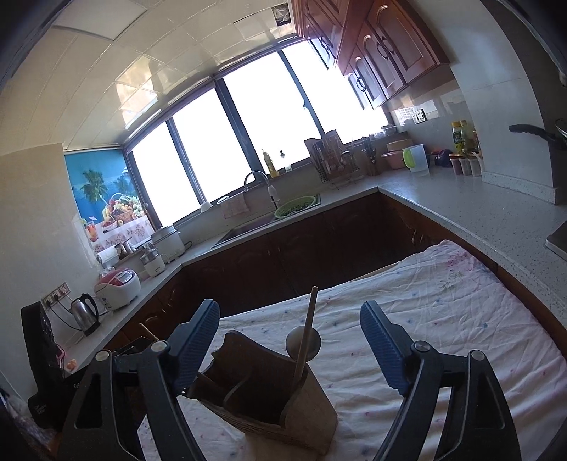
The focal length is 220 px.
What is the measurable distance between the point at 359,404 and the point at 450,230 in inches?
18.74

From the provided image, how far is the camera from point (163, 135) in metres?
1.857

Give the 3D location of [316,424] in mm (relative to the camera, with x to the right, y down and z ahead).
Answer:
(30, 194, 173)

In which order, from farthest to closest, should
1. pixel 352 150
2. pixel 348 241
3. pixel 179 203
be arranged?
pixel 179 203
pixel 352 150
pixel 348 241

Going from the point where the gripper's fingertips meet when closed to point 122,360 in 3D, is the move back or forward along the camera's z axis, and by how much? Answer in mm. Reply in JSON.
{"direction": "back", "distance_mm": 68}

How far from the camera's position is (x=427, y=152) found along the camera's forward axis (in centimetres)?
125.4

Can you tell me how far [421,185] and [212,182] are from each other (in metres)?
1.832

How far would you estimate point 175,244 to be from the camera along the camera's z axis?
1.768m

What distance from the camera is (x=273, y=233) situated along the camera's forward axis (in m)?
1.315

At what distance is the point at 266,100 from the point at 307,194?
98.7 cm

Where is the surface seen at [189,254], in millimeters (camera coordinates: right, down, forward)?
(-816, 86, 1673)

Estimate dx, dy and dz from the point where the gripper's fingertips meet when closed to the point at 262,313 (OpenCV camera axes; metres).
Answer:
(-0.068, 0.149, 0.431)

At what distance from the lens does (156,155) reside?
76.51 inches

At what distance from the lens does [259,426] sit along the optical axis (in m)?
0.163

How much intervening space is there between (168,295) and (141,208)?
53.43 inches

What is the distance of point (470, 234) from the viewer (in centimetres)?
36.8

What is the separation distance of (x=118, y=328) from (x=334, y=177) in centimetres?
166.8

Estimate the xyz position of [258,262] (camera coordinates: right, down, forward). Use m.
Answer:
(-0.187, 0.122, 1.395)

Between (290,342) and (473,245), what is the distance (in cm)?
45.7

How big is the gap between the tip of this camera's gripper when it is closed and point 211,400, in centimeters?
20.1

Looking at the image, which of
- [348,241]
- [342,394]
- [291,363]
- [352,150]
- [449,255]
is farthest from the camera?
[352,150]

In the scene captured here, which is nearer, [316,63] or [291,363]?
[291,363]

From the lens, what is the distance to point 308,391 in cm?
17.4

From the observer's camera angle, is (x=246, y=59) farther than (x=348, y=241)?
Yes

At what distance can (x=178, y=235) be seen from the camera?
1.833 metres

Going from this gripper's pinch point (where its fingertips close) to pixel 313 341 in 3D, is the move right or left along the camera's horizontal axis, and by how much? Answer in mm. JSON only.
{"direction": "right", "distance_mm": 22}

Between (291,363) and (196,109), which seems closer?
(291,363)
